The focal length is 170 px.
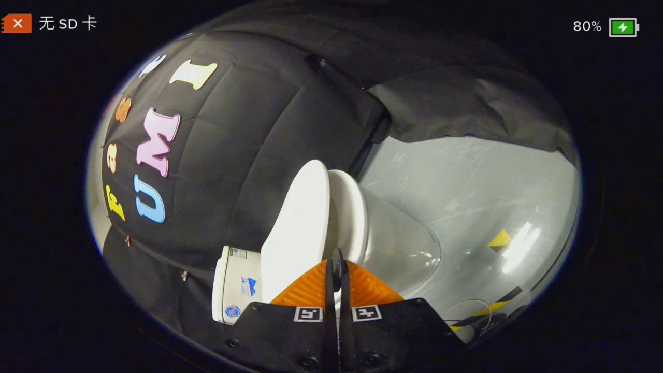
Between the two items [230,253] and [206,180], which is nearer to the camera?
[230,253]

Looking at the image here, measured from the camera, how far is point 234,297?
0.355 m

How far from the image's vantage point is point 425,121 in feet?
2.370

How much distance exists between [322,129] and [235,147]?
466mm

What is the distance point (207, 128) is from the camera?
564 mm

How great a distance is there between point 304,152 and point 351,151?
0.957 ft

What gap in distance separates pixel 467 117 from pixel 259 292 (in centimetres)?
120.7

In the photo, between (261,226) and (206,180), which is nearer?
(206,180)

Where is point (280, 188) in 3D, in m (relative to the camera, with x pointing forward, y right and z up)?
(0.899, -0.312, 0.006)

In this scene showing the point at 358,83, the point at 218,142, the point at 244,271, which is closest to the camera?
the point at 244,271

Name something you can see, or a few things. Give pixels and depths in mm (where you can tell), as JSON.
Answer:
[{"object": "bowl", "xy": [402, 248]}, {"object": "thin cable", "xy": [473, 309]}, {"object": "seat", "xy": [348, 217]}, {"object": "pale glossy floor", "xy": [481, 191]}, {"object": "tank", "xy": [234, 285], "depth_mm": 402}]

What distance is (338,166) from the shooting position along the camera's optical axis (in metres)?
1.004

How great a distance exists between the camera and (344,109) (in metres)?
0.829

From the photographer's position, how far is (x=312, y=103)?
74.3 centimetres

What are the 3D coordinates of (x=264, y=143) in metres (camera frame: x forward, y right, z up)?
(0.743, -0.355, 0.258)

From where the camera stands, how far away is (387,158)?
109.3 centimetres

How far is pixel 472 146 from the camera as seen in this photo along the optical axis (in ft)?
1.983

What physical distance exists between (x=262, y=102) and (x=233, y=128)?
0.198 m
